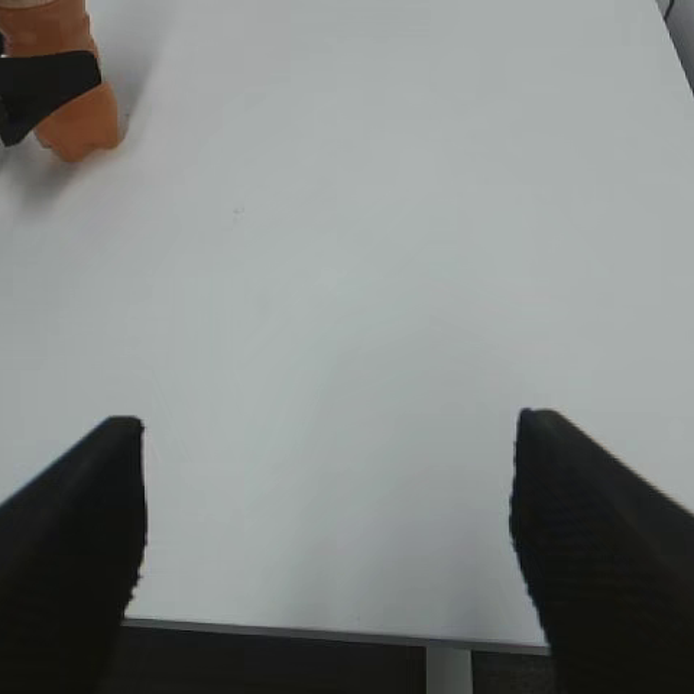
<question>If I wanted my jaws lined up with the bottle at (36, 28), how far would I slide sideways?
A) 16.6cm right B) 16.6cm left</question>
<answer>B</answer>
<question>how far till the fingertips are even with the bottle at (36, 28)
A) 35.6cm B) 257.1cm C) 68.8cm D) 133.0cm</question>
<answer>A</answer>
